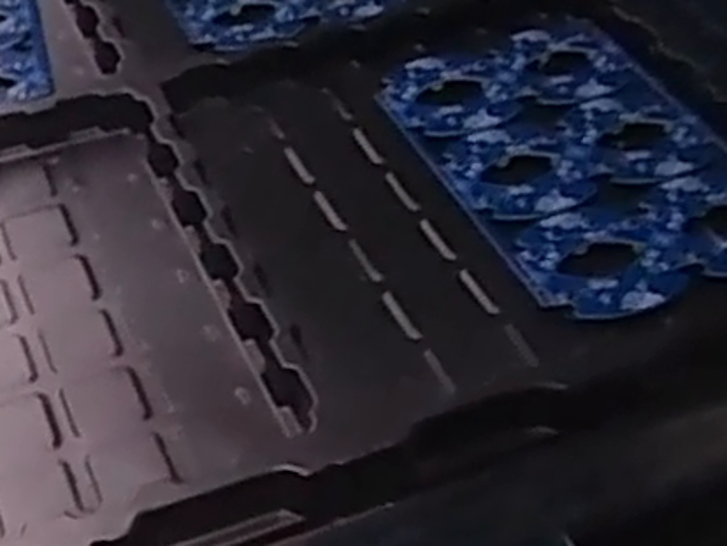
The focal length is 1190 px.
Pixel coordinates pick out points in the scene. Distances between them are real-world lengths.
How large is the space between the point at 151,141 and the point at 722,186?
279 mm

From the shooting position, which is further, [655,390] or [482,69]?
[482,69]

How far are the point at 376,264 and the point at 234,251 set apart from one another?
0.076 meters

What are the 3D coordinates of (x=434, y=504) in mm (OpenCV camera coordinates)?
(28, 92, 486)

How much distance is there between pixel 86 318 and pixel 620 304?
0.236 meters

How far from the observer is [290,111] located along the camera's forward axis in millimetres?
642

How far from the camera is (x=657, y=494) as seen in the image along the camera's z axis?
1.829 feet

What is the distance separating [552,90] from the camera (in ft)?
2.138

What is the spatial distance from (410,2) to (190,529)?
0.376 m

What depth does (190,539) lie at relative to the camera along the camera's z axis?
1.455 feet

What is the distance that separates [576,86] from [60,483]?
351 millimetres

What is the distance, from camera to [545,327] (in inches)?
20.97

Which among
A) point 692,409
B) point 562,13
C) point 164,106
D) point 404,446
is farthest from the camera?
point 562,13

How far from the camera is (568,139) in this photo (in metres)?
0.625

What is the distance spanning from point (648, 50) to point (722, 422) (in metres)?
0.232

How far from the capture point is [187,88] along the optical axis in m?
0.629

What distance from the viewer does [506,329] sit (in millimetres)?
535

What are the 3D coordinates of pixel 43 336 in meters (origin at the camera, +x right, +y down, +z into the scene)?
(-0.143, 0.028, 0.521)

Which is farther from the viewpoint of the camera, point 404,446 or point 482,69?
point 482,69

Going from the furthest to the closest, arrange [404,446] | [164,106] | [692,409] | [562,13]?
[562,13]
[164,106]
[692,409]
[404,446]

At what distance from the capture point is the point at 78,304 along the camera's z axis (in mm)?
537

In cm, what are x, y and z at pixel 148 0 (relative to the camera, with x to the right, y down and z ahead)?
(-12.7, -16.2, 69.6)

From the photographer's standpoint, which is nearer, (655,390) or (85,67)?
(655,390)
